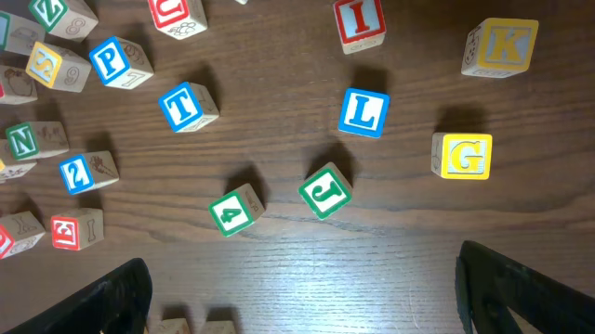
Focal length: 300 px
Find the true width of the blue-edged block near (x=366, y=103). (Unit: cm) roughly 3.0 cm
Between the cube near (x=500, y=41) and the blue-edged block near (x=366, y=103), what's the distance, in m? roughly 0.088 m
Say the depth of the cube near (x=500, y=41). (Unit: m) roughly 0.185 m
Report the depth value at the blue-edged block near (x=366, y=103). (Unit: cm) roughly 20.7 cm
